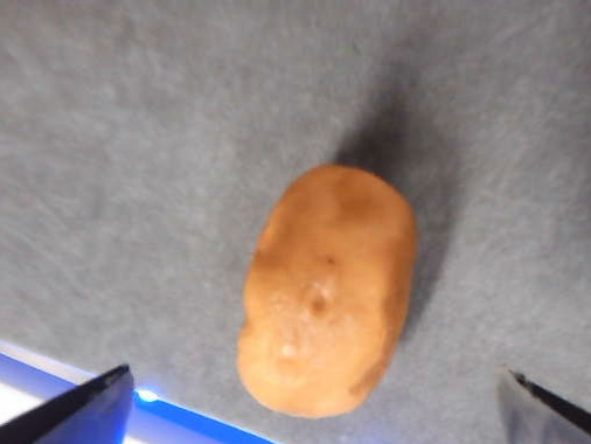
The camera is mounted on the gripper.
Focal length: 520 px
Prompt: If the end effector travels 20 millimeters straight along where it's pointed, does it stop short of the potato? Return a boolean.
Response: True

